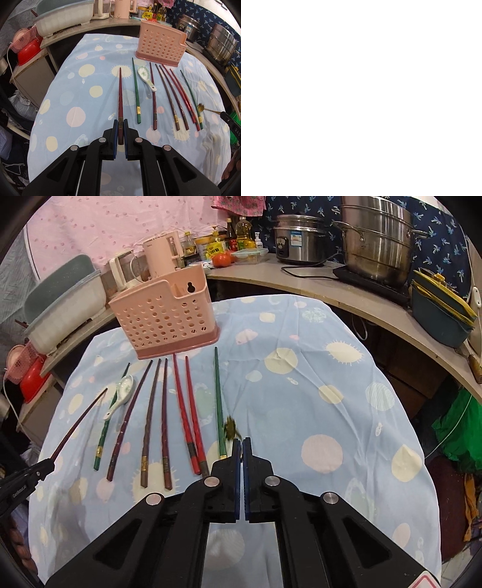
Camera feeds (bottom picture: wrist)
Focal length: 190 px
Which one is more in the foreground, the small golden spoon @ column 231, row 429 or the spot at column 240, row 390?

The small golden spoon @ column 231, row 429

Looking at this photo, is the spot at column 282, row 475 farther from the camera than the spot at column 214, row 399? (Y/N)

N

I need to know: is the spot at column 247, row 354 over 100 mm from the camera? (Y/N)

Y

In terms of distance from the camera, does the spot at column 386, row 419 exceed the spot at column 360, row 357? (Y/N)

N

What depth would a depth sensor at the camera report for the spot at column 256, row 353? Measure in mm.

295 mm

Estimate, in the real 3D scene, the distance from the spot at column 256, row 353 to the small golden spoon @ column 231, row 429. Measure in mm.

140 mm

